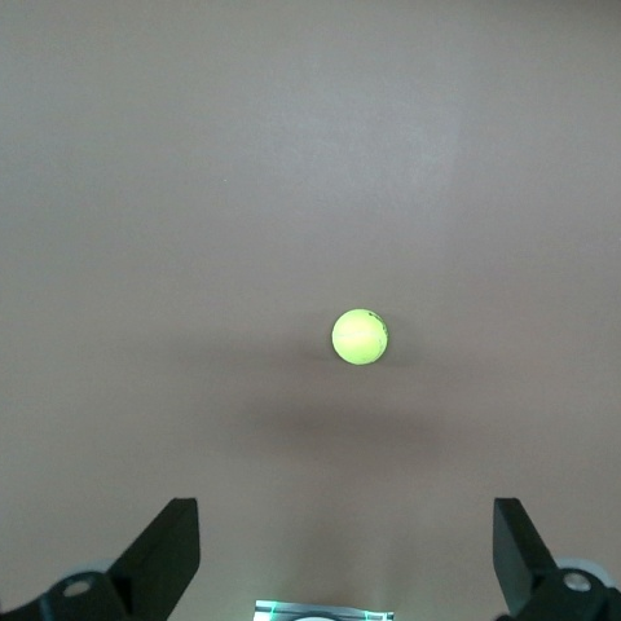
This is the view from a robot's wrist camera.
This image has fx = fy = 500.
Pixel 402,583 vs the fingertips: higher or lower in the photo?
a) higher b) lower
b)
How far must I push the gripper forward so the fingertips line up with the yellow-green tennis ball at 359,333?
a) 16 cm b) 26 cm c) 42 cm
c)
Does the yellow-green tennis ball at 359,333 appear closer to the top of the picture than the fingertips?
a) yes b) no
a)
